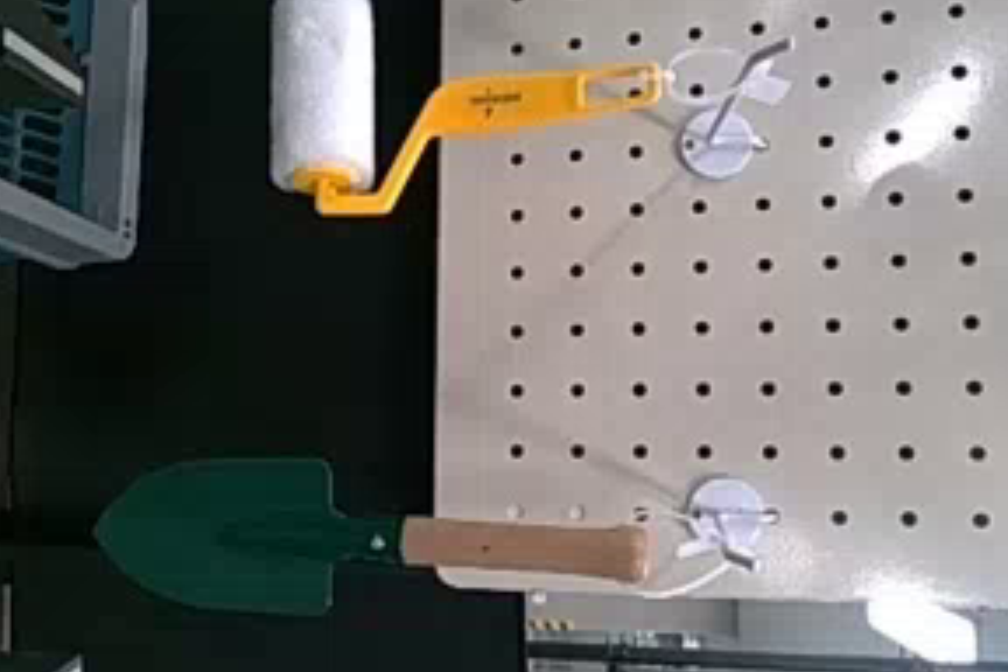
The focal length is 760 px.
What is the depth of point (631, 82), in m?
0.368
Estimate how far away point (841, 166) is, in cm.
34.9
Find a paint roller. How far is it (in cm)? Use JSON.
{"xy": [488, 106], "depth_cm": 30.1}
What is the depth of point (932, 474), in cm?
33.1
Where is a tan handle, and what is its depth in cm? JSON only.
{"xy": [603, 554], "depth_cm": 26.6}
